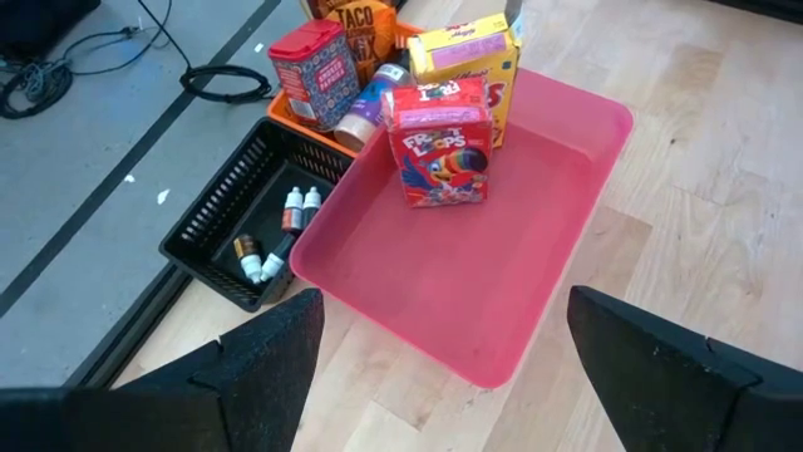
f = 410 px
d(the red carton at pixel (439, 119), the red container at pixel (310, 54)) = 147 millimeters
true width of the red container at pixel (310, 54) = 70 millimeters
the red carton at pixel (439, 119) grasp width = 71 millimeters
